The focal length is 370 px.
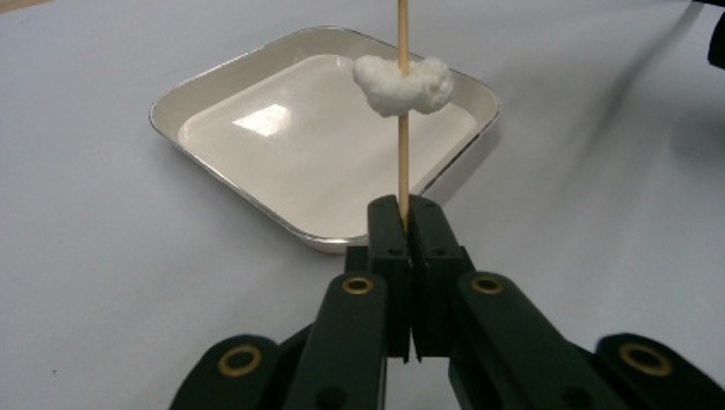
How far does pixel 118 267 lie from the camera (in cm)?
15.1

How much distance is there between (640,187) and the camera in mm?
194

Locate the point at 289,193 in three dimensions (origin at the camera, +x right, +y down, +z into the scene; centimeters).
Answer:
(-3.5, -0.6, 17.9)

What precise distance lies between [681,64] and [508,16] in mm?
140

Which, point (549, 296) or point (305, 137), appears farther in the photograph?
point (305, 137)

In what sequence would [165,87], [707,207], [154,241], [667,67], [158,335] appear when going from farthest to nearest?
[667,67] → [165,87] → [707,207] → [154,241] → [158,335]

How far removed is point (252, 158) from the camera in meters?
0.195

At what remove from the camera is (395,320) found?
7.7 cm

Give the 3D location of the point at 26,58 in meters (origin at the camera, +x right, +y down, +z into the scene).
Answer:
(-0.233, -0.102, 0.256)

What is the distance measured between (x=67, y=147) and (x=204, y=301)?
5.15 inches

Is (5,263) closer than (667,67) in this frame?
Yes

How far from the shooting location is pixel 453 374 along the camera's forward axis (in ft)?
0.247

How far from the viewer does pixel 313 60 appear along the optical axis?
26.4 cm

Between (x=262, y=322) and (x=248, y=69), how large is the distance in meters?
0.165

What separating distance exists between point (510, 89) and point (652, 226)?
12.4cm

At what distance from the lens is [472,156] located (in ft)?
0.674

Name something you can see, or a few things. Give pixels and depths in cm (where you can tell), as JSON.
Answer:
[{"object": "white square tray", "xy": [291, 146], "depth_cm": 20.2}, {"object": "thin wooden skewer", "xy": [402, 161]}]

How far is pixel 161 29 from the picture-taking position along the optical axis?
294mm
